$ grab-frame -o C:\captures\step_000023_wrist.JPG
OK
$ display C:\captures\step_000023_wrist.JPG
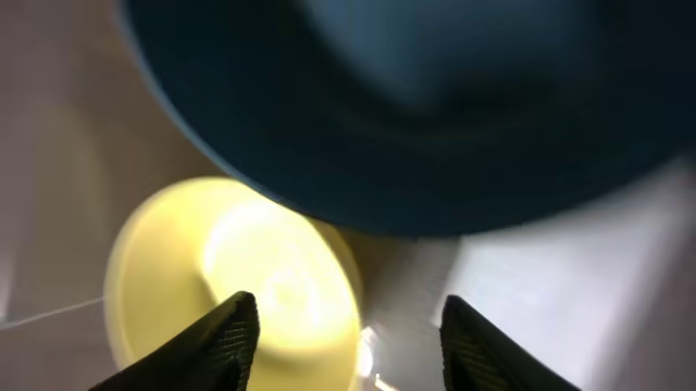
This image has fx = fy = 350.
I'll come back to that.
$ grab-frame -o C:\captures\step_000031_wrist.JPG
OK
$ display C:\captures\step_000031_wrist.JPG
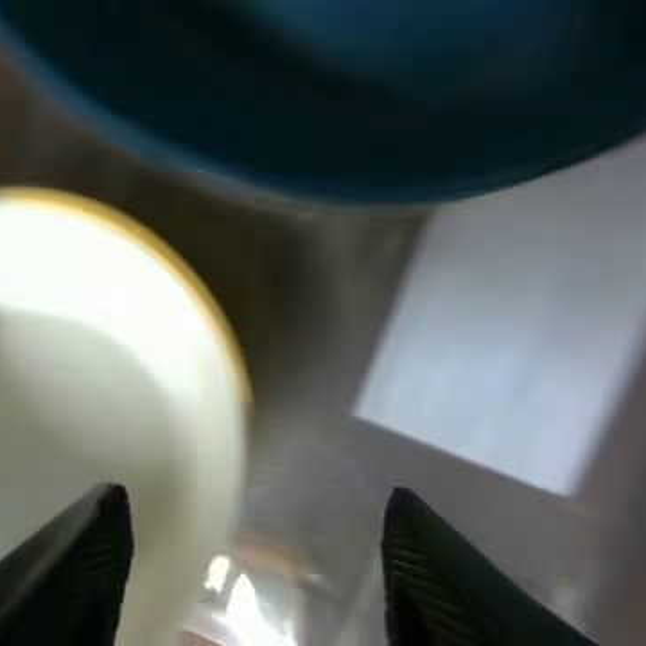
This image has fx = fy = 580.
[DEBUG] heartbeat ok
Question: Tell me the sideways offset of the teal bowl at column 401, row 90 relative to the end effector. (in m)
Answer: right by 0.042

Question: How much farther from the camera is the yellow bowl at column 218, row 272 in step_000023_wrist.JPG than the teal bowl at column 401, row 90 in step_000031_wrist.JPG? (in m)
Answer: 0.032

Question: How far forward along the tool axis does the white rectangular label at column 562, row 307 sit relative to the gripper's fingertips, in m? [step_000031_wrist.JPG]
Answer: 0.095

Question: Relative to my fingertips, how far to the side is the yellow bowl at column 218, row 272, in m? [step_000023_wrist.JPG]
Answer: left by 0.070

